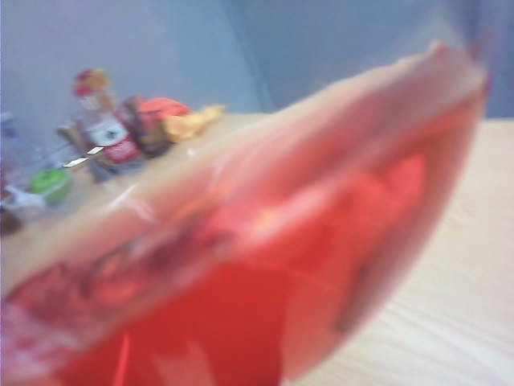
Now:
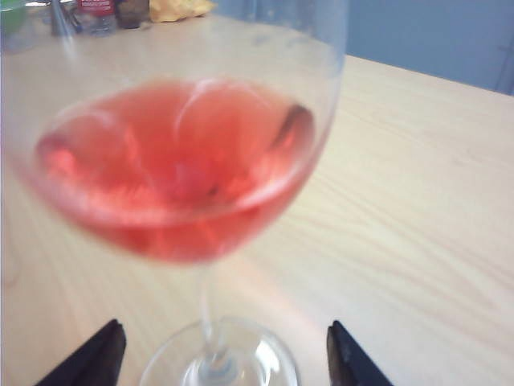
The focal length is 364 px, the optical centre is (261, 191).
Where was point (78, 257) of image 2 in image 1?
out of view
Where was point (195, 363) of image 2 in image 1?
out of view
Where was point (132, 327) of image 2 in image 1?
out of view
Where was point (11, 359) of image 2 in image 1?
out of view
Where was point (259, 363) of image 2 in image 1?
out of view
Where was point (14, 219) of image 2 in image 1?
out of view
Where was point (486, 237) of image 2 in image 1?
[493, 309]
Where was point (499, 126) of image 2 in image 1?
[489, 166]
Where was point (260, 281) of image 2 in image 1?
out of view
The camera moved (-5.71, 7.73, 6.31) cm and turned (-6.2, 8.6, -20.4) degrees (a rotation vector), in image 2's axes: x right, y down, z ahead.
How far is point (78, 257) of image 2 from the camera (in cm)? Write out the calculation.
Match in image 1: out of view, so can't triangulate
Estimated depth ≈ 24.1 cm
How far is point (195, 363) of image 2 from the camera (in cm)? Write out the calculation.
Match in image 1: out of view, so can't triangulate
Estimated depth ≈ 18.0 cm
